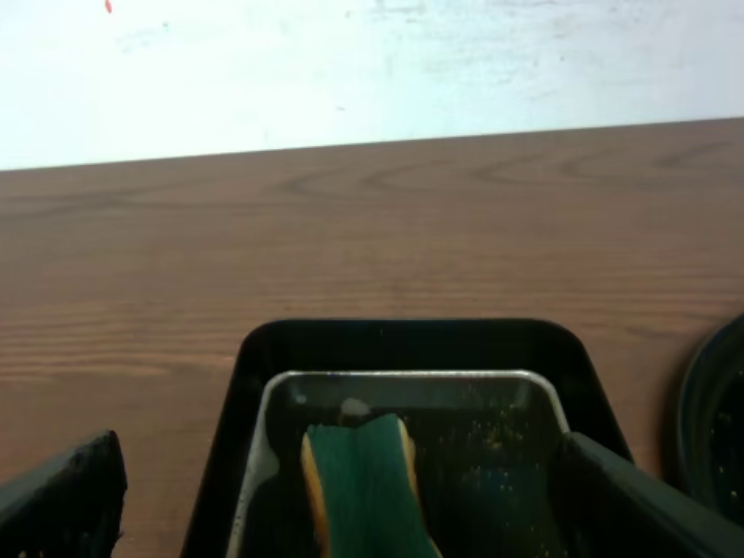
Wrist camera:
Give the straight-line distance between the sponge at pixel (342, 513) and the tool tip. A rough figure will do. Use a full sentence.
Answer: Right now, the sponge at pixel (342, 513) is 14 centimeters from the gripper tips.
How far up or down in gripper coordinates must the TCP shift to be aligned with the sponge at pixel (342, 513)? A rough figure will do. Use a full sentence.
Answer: The TCP, moving up or down in the gripper's own frame to center on the sponge at pixel (342, 513), needs to go 11 centimeters down.
